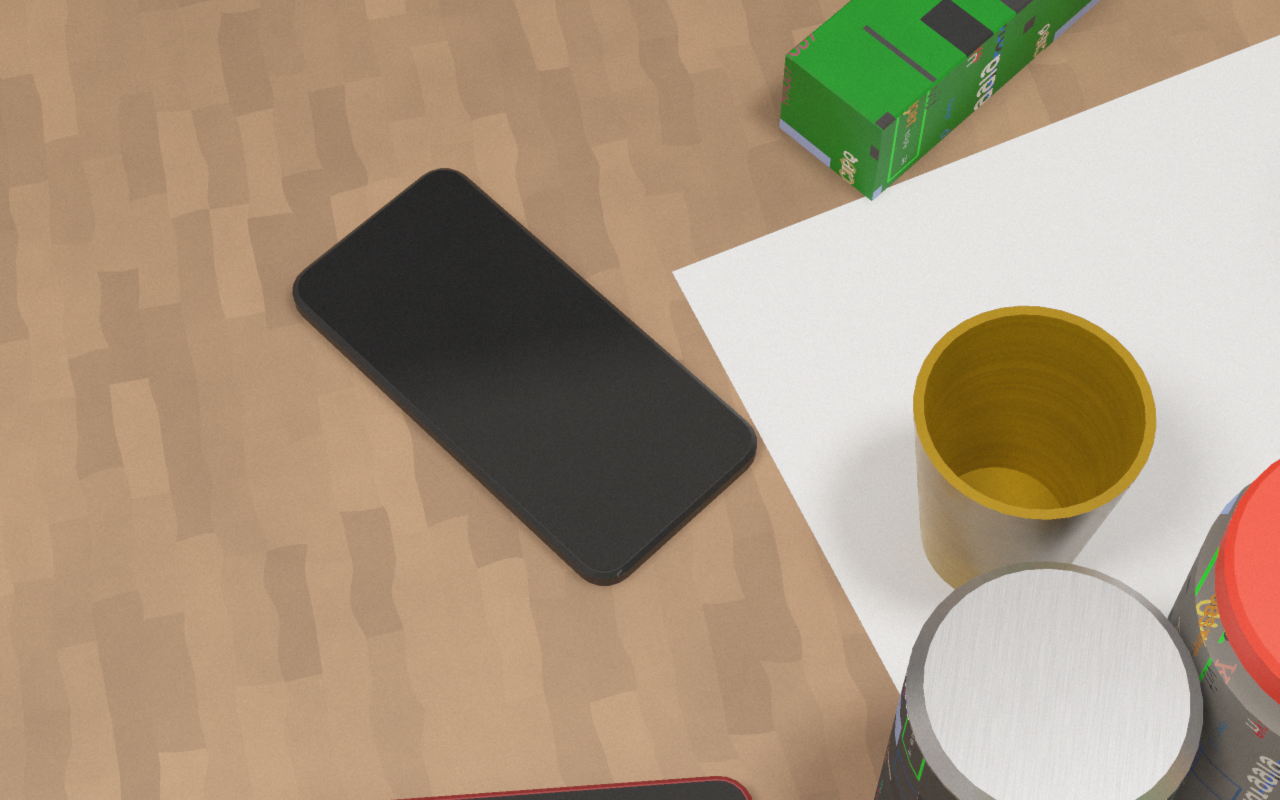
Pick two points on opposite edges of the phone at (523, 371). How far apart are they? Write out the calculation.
Real size ≈ 7.3 cm
Endpoints: (448, 452), (598, 291)
Size in pixels = √((598 - 448)² + (452 - 291)²) = 220 px
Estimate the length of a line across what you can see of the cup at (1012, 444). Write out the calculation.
Real size ≈ 6.6 cm
Endpoints: (916, 451), (1154, 436)
Size in pixels = √((1154 - 916)² + (451 - 436)²) = 238 px
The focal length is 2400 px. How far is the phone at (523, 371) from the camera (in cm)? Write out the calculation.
Distance from the camera = focal length · real size / size in pixels = 2400 · 7.3 / 220 = 79.6 cm
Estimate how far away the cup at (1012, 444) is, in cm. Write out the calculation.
Distance from the camera = focal length · real size / size in pixels = 2400 · 6.6 / 238 = 66.6 cm
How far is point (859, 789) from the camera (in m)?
0.70
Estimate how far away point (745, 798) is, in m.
0.69
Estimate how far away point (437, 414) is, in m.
0.75
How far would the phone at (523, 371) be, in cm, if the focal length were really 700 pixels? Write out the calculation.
Distance from the camera = focal length · real size / size in pixels = 700 · 7.3 / 220 = 23.2 cm
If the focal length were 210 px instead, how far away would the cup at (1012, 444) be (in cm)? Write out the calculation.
Distance from the camera = focal length · real size / size in pixels = 210 · 6.6 / 238 = 5.8 cm
